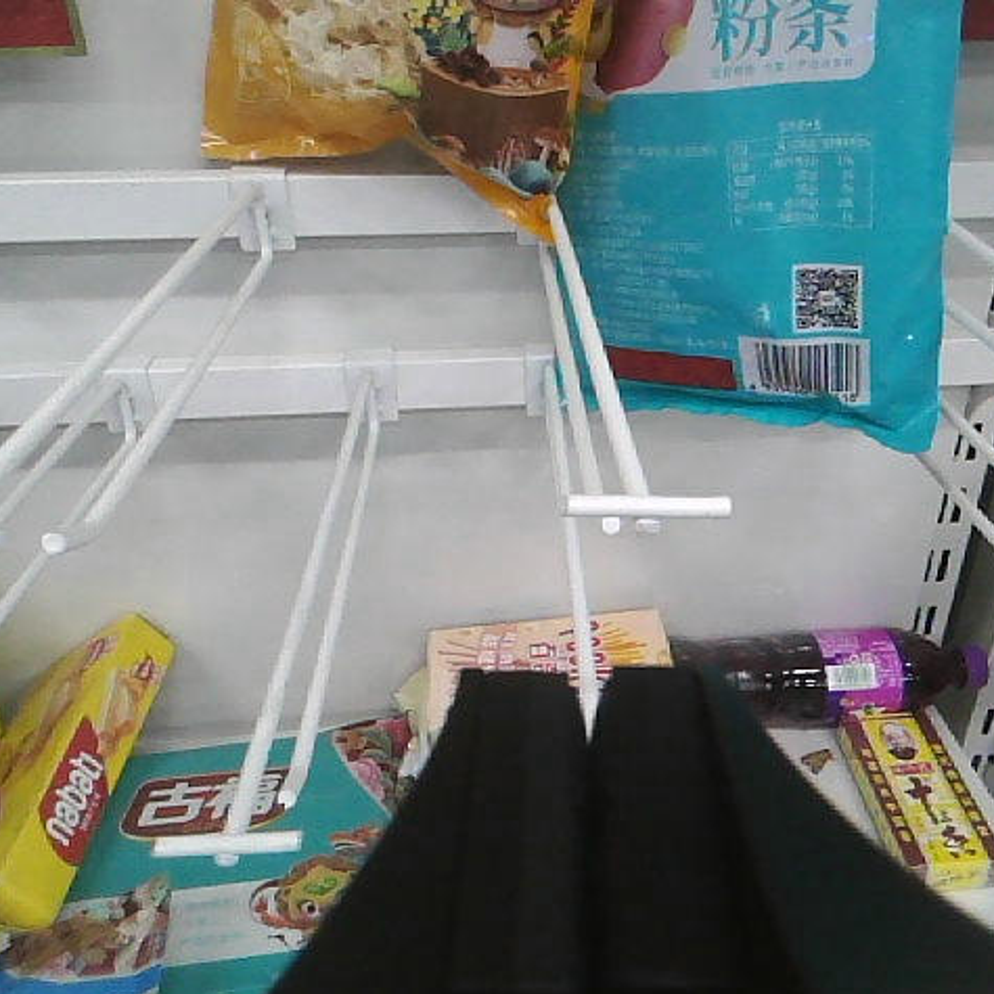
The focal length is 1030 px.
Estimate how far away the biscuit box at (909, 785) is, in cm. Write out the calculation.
Actual size ≈ 12.2 cm
Edges: (870, 712), (964, 887)
Size in the image = √((964 - 870)² + (887 - 712)²) = 199 px
Distance = focal length × actual size / size in the image = 1030 × 12.2 / 199 = 63.1 cm
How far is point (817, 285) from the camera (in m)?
0.431
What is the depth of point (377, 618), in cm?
66.3
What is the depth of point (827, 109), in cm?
39.8
